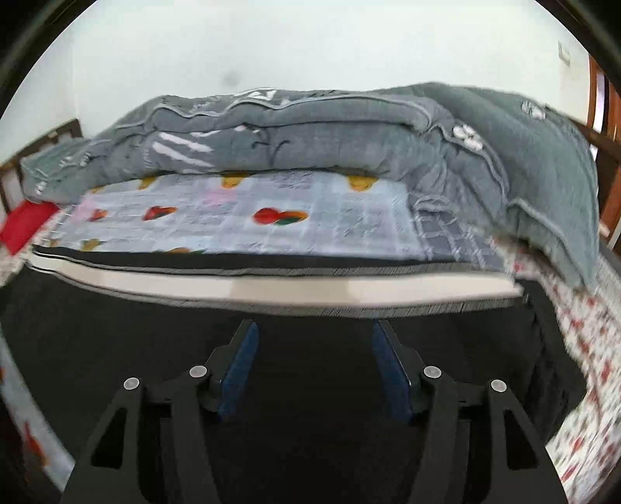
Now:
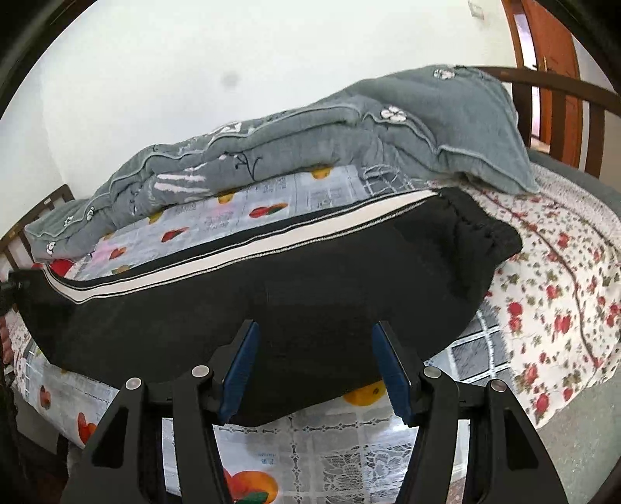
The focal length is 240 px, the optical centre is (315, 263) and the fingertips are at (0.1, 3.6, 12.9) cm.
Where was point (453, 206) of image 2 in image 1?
[539, 327]
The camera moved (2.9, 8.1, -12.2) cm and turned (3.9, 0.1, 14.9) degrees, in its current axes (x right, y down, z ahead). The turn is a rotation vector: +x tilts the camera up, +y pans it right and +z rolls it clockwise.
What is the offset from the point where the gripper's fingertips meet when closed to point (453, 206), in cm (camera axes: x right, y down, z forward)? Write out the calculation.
Match in image 1: (539, 327)
Lens distortion: too large to triangulate
Estimated depth ≈ 25.0 cm
Right of the camera ≈ 16.7 cm
Down from the camera ≈ -6.9 cm
Offset = (right, down, depth) - fingertips = (16.7, -6.9, 25.0) - (0.1, 3.6, 12.9) = (16.6, -10.5, 12.1) cm
If I closed now, would that point be between the fingertips? no
